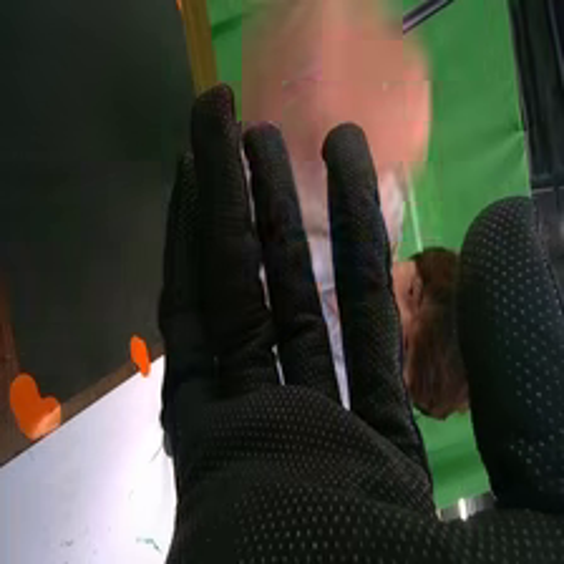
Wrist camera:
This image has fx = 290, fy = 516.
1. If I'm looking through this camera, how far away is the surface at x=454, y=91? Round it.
118 cm
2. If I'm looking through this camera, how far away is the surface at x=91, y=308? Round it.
18 cm
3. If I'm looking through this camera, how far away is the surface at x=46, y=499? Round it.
14 cm
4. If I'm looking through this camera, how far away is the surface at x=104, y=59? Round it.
23 cm
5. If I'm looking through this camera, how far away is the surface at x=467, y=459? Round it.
117 cm
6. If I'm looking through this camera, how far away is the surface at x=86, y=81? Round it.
21 cm
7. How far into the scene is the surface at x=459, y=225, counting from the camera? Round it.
125 cm
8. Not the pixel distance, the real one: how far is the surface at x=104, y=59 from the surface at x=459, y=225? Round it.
137 cm
